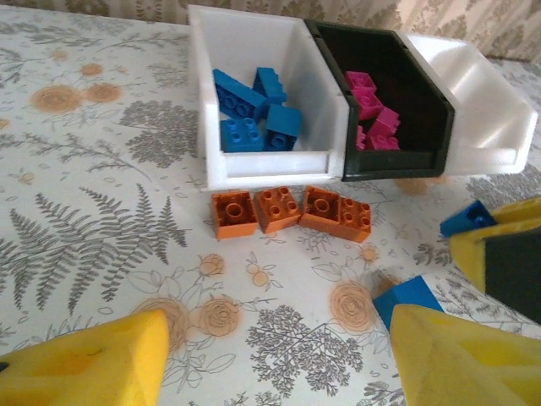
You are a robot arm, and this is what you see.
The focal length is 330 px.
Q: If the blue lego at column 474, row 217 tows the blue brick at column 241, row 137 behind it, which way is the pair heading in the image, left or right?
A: Right
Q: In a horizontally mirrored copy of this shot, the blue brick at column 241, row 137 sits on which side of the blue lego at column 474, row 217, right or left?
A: Right
